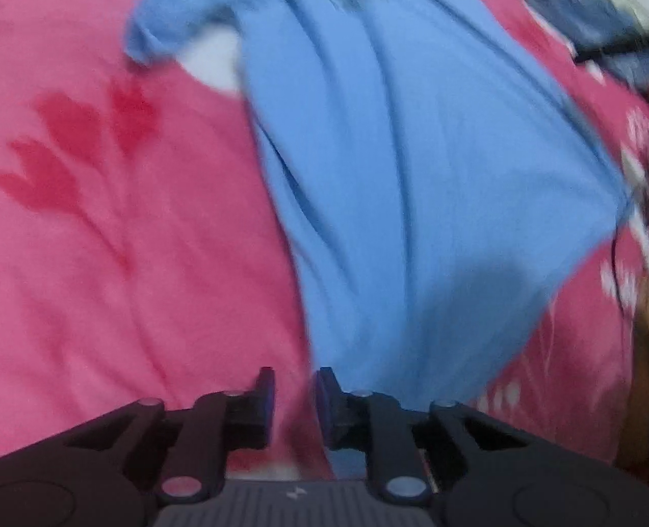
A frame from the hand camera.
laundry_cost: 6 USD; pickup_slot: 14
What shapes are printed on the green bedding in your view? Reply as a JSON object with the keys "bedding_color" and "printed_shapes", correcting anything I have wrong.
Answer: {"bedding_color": "pink, not green", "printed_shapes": "flowers with stems"}
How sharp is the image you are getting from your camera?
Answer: Somewhat blurry
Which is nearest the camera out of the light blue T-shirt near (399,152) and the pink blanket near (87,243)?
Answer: The pink blanket
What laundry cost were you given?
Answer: The laundry cost I was given is 6 USD.
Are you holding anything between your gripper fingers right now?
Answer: No, there is nothing held between my gripper fingers.
